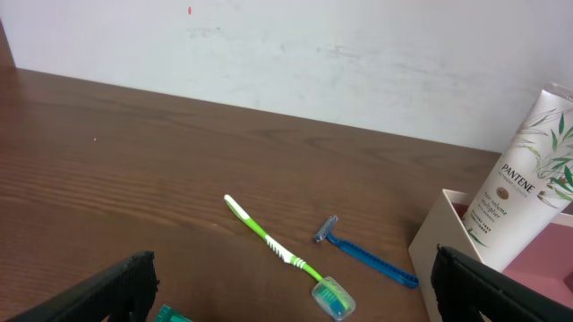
If pixel rows were numbered from the bottom of the photo upward, which of the white tube at pixel (524, 195) or the green toothbrush at pixel (333, 298) would sit on a lower-numbered row?

the green toothbrush

Would the NumPy slice img[:, :img.shape[1] // 2] include the blue razor at pixel (379, 264)?

no

In the image, which direction should the blue razor at pixel (379, 264) be nudged to increase its distance from the white tube at pixel (524, 195), left or right?

left

If you sort the white tube at pixel (524, 195) and the green toothbrush at pixel (333, 298) by x ascending, which is at index 0, the white tube at pixel (524, 195) or the green toothbrush at pixel (333, 298)?

the green toothbrush

Printing this photo line by line beginning at the top, would the green toothbrush at pixel (333, 298) start printing later than the white tube at pixel (524, 195)?

yes

Nudging the green toothbrush at pixel (333, 298) sideways with fingers on its left side in the camera's view: away from the gripper or toward the gripper?

away from the gripper

